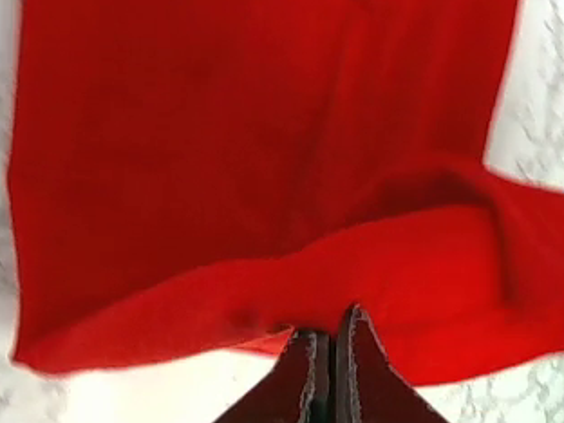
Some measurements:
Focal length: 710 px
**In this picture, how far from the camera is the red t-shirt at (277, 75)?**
around 29.3 cm

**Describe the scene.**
A red piece of fabric, possibly a garment, lies on a pale, mottled surface with part of it folded or lifted. A dark gripper reaches in from the bottom edge and touches or holds the cloth.

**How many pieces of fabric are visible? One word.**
One

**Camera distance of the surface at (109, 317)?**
around 25.4 cm

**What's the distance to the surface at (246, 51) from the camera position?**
around 28.4 cm

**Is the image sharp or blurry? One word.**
Blurry

